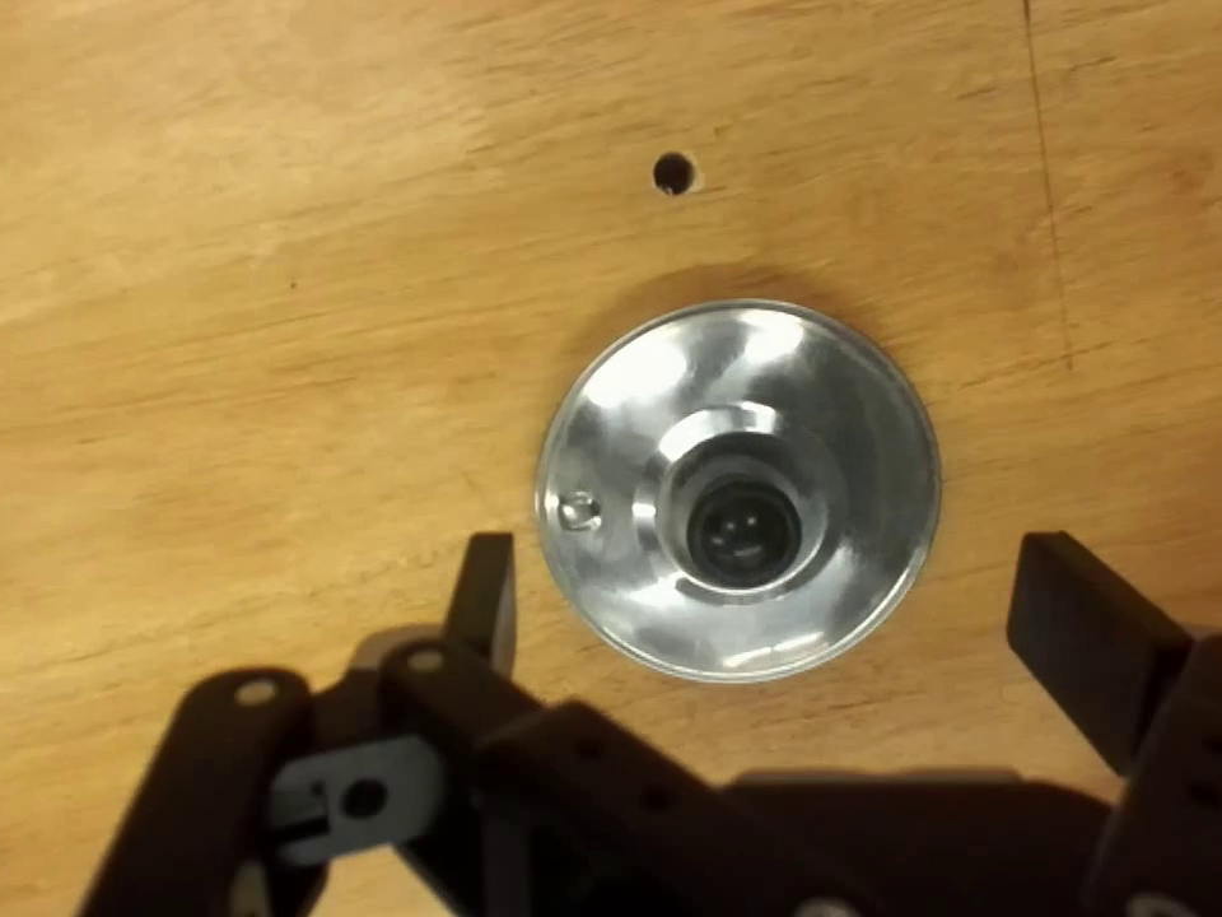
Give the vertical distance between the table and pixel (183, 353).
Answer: Approximately 0.0cm
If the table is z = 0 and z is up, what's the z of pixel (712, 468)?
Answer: Approximately 1.8cm
